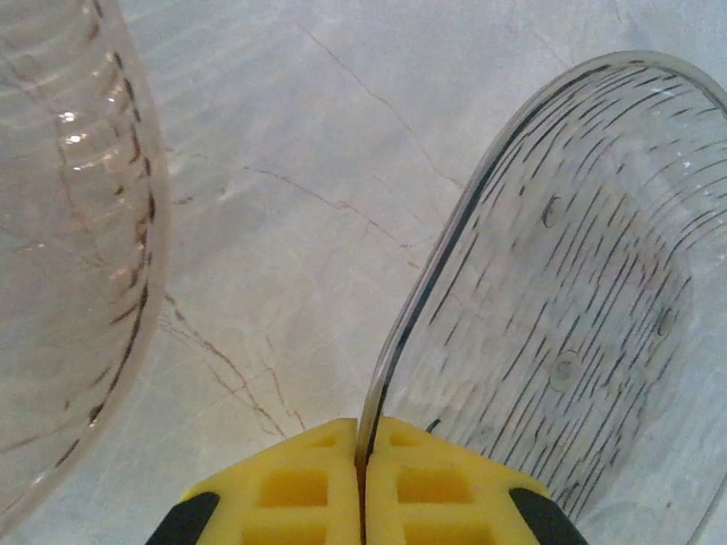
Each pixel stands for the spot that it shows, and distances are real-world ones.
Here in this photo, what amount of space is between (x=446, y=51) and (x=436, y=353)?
2.74 inches

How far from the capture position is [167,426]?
0.09 m

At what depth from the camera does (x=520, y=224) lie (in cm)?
11.3

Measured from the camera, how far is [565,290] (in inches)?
4.93

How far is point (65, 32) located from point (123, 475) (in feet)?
0.26

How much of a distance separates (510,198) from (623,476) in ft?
0.36

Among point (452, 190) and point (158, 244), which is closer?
point (158, 244)

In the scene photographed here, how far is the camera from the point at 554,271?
0.401 ft

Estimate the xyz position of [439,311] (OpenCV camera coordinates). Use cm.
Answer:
(2.0, 0.9, 10.8)

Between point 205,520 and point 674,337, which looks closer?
point 205,520

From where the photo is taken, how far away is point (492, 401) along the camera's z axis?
4.69 inches

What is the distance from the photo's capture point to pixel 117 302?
0.266 feet

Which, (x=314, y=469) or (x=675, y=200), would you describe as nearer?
(x=314, y=469)

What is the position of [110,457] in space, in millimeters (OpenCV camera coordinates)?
(-48, 35, 86)

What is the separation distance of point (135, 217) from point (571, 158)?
10.4cm

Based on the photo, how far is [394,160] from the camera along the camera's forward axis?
0.10 metres

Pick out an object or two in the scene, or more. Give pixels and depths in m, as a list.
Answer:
- smoky-brown plate (591,295): 0.130 m

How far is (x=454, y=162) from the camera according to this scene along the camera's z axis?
0.338ft
